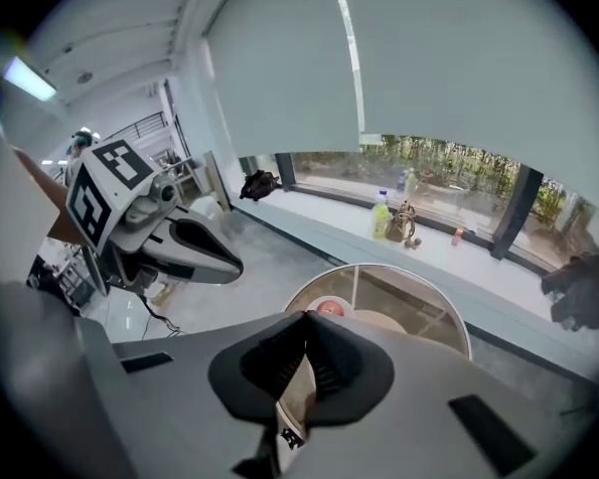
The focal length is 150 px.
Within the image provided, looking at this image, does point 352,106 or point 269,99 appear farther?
point 269,99

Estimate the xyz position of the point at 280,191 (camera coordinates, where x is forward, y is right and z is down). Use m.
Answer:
(1.706, -0.223, -0.554)

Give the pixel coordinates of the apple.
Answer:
(330,307)

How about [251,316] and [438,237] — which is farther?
[251,316]

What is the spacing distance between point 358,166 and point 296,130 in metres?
0.574

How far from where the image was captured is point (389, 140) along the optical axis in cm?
80.5

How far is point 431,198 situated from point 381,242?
511mm

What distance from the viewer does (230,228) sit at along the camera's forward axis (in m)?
2.133

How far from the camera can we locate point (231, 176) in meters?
2.106

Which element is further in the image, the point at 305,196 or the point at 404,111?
the point at 305,196

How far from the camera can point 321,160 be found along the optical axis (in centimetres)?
132.0

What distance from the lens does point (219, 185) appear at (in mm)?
2414

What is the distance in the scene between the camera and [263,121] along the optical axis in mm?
1210

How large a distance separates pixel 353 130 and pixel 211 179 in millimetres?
2768

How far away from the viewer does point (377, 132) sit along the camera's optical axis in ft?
2.204

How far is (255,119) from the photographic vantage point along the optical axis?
1.268 m

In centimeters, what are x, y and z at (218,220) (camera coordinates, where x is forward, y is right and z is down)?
(176.4, -100.2, -22.7)

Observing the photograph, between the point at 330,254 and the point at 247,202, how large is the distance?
1.342 meters

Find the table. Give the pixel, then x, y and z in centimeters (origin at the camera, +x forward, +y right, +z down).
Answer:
(424, 298), at (44.9, 46.1, 22.3)
